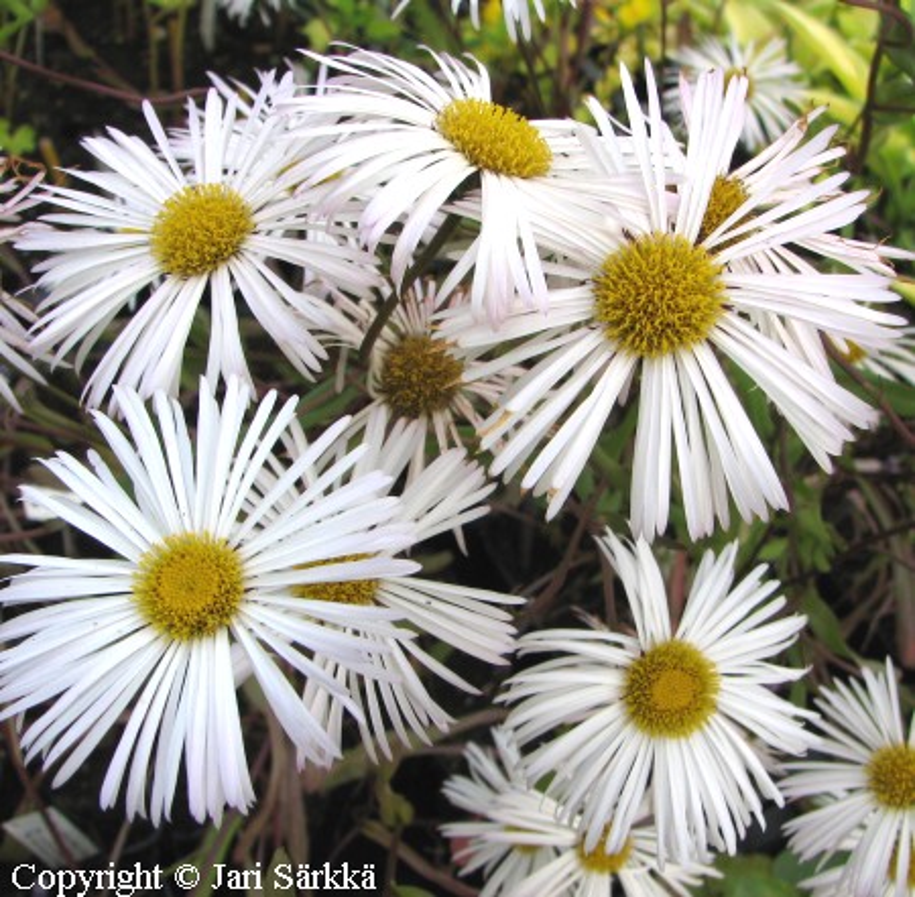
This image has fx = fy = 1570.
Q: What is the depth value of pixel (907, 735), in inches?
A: 8.1 in.
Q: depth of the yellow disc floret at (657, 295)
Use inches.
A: Depth: 6.2 in.
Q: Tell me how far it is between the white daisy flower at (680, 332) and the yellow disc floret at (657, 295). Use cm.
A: 0.5 cm
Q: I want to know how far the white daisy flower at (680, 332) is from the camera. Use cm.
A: It's roughly 16.1 cm from the lens.
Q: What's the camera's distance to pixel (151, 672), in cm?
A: Looks like 16.0 cm.
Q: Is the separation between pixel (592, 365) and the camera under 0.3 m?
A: yep
